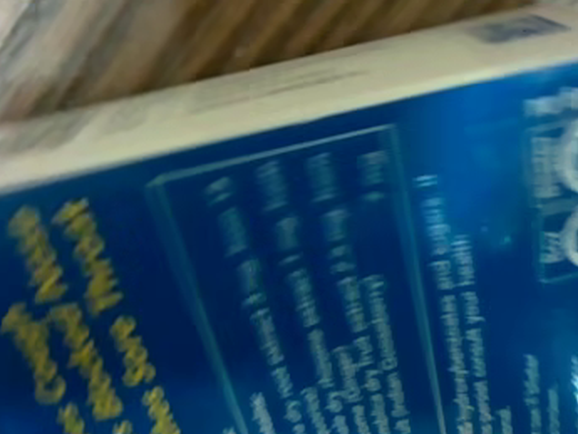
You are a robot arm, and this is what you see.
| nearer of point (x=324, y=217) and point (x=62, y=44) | Point (x=324, y=217). |
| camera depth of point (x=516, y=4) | 0.071 m. |
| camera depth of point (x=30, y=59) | 0.074 m. |
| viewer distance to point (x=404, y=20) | 0.072 m. |
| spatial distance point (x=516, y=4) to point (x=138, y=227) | 0.058 m. |
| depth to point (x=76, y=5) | 0.071 m. |
